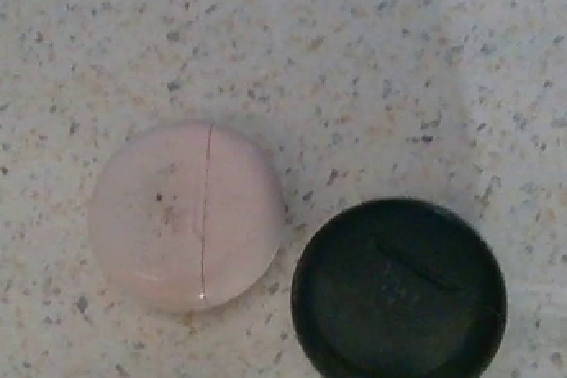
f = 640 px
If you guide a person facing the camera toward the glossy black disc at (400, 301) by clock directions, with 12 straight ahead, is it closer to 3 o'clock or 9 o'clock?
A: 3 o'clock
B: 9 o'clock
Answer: B
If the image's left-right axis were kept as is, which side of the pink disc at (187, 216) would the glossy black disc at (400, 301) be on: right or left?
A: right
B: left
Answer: A
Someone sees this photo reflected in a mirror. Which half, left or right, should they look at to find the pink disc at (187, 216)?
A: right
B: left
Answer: A
